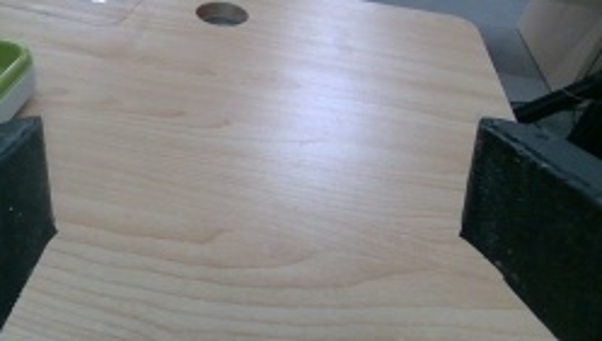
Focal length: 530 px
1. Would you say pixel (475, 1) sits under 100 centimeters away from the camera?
No.
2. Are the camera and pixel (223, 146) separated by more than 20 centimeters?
Yes.
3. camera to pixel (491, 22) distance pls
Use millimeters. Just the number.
2130
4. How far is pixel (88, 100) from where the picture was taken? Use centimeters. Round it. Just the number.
35
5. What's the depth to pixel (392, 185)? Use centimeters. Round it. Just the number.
34
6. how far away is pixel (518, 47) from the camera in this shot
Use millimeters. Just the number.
2000
